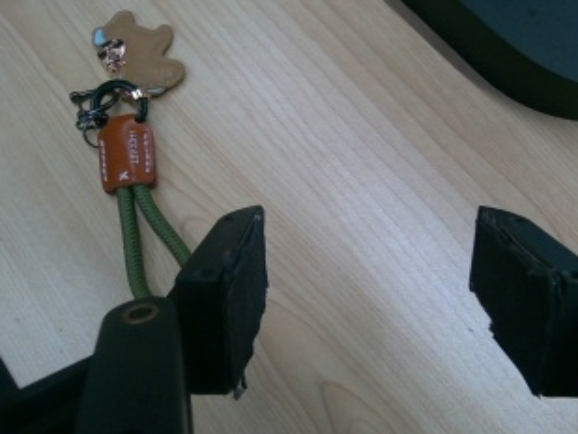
Operator: Would the brown leather tag at pixel (126, 152) go between two walls 6cm apart?
A: Yes B: No
Robot: A
